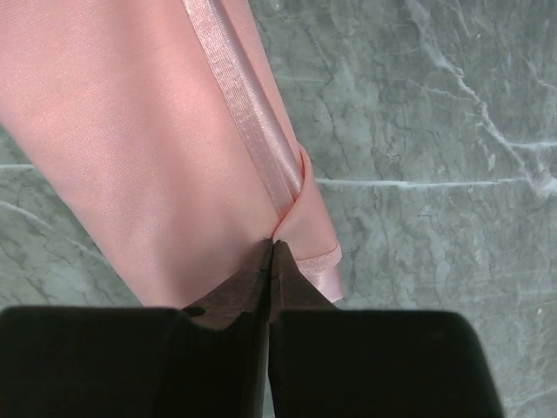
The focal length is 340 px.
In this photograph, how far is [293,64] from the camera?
136 millimetres

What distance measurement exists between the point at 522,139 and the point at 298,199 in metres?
0.139

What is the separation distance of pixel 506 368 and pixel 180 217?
27.8cm

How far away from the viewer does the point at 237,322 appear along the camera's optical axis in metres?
0.062

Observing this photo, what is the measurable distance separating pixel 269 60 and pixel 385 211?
0.092 meters

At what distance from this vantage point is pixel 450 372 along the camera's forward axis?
0.099ft

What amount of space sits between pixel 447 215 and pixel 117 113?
0.553ft

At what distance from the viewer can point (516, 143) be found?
187 millimetres

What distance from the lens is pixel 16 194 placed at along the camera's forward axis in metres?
0.120

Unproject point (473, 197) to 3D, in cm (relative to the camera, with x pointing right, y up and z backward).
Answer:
(10.5, 0.6, -19.0)

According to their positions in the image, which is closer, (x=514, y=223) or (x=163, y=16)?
(x=163, y=16)

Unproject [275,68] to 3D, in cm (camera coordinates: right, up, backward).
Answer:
(-0.4, 5.4, -13.4)

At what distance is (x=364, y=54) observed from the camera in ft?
0.471

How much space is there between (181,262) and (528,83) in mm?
193

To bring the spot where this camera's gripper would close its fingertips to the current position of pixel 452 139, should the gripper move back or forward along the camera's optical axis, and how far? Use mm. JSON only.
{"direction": "forward", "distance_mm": 24}

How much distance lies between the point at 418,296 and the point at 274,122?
0.461 feet

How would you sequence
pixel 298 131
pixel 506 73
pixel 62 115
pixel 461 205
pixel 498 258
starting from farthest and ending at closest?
pixel 498 258
pixel 461 205
pixel 506 73
pixel 298 131
pixel 62 115

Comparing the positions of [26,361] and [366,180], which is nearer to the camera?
[26,361]

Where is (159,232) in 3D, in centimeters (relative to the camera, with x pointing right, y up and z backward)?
(-4.7, -0.9, -12.7)

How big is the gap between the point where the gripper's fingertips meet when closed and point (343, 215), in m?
0.041

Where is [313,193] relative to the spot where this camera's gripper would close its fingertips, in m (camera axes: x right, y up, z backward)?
(0.017, 0.024, 0.004)

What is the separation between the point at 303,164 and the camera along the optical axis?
0.143 metres

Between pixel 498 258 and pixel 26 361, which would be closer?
pixel 26 361

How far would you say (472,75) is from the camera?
0.164m

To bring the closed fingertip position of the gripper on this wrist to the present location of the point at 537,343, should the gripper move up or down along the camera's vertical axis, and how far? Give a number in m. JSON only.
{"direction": "down", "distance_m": 0.088}

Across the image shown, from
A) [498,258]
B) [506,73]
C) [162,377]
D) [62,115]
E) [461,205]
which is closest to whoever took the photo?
[162,377]

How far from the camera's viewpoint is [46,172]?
0.374 feet
